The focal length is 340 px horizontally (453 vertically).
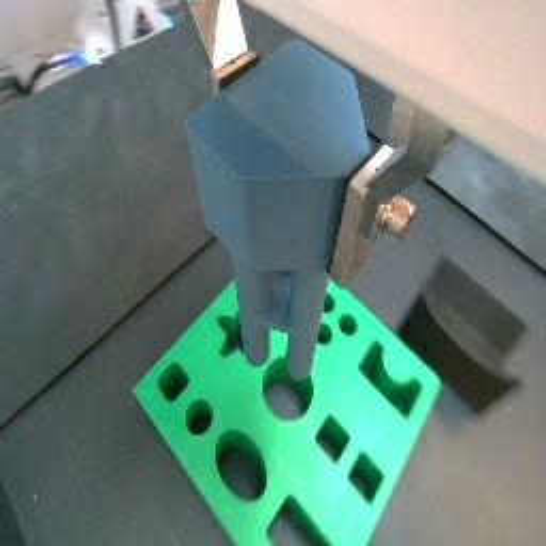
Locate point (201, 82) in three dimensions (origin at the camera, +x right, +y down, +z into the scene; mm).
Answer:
(-90, -200, 459)

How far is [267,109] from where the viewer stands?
13.5 centimetres

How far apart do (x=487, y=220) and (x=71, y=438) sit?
0.632 m

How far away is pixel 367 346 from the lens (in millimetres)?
377

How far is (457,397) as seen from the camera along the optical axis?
41.0 cm

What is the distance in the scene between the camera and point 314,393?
0.348 m

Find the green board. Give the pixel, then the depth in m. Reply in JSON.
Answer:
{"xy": [297, 495], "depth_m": 0.304}

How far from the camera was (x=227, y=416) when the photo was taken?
332 mm

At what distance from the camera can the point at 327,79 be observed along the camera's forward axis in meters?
0.144

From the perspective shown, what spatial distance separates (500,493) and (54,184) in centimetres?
55.5

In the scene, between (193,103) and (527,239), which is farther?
(527,239)

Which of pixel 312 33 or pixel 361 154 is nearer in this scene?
pixel 312 33

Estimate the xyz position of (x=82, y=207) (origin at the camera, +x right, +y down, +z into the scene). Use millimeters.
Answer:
(-214, -59, 384)

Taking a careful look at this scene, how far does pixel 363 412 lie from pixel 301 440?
69 mm

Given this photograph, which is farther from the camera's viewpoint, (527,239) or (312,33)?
(527,239)

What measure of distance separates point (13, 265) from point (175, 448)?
22.8cm

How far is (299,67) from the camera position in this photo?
148mm

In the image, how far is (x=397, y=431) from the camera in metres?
0.336
